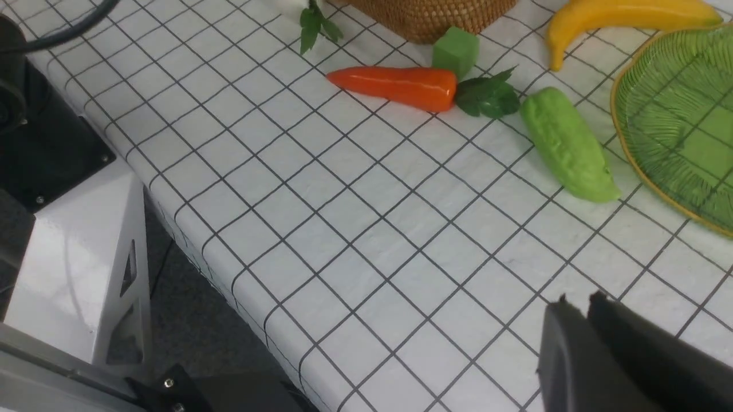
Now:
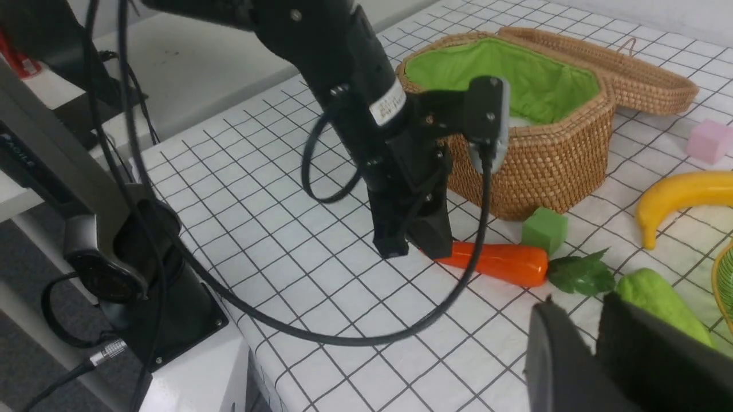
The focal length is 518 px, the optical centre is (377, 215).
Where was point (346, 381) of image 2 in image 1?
[250, 211]
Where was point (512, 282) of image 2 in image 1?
[420, 108]
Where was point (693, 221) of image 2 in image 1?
[600, 43]
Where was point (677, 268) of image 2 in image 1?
[579, 89]
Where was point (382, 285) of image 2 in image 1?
[286, 115]
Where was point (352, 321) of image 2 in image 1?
[254, 152]
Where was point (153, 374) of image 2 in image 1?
[36, 214]
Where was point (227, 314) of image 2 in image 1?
[113, 149]
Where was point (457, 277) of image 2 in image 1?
[365, 105]
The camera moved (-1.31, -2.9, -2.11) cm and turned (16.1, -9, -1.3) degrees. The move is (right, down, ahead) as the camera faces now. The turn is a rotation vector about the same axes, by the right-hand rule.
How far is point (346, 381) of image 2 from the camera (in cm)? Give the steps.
In image 1: (250, 211)
Lens distortion: small
Corrected for the turn = (250, 211) rotated by (-16.1, 9, 1.3) degrees = (330, 357)
Disparity in y = 357 − 381 = -24 px
Pixels from centre = 357 − 215 = 142 px
Depth = (focal length × move down − pixels from centre × move ahead) / disparity = (518 × (-2.9) − 142 × (-2.11)) / (-24) = (-1502.2 − (-299.62)) / (-24) = -1202.58 / (-24) = 50.1 cm
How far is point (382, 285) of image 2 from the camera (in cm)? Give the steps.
In image 1: (286, 115)
Lens distortion: small
Corrected for the turn = (286, 115) rotated by (-16.1, 9, 1.3) degrees = (370, 261)
Disparity in y = 261 − 285 = -24 px
Pixels from centre = 261 − 215 = 46 px
Depth = (focal length × move down − pixels from centre × move ahead) / disparity = (518 × (-2.9) − 46 × (-2.11)) / (-24) = (-1502.2 − (-97.06)) / (-24) = -1405.14 / (-24) = 58.5 cm
